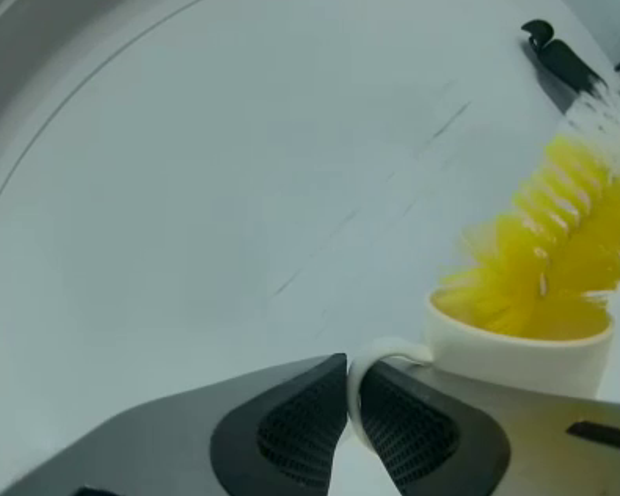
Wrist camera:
- What's the depth of the surface at (201, 113) in this frame? Measure in cm.
- It's about 64.8 cm away.
- How long would a straight line from the surface at (294, 251) to the surface at (305, 63) be? Measure in cm.
- I get 63.1 cm.
- How far is the surface at (170, 306) from me, looking through this camera? Measure in cm.
- The surface at (170, 306) sits about 61.7 cm away.
